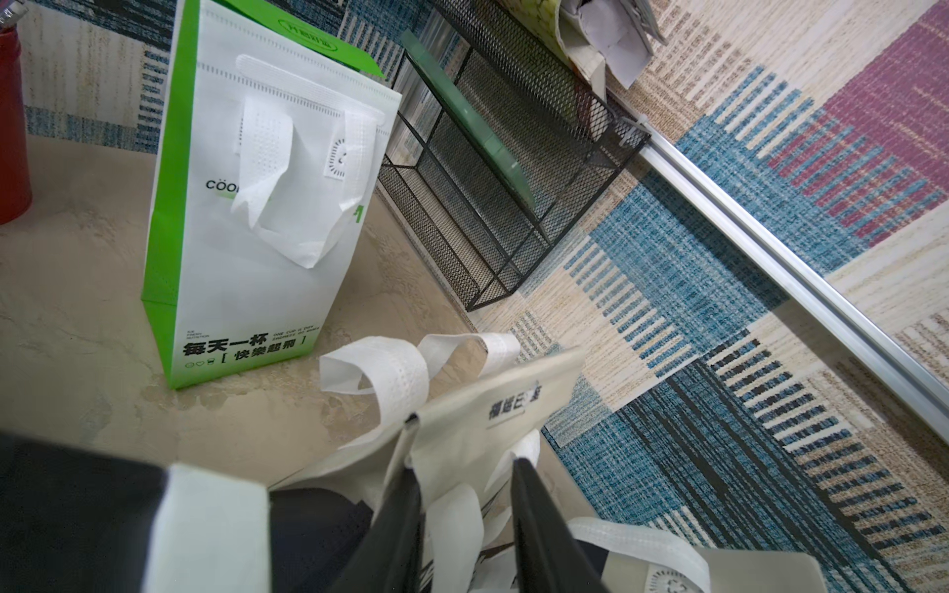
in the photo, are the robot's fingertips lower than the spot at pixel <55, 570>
No.
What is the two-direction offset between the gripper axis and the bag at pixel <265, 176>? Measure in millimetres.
The gripper should go 125 mm left and 57 mm up.
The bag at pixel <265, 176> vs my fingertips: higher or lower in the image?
The bag at pixel <265, 176> is higher in the image.
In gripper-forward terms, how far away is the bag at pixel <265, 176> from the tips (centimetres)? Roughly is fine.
15 cm ahead.
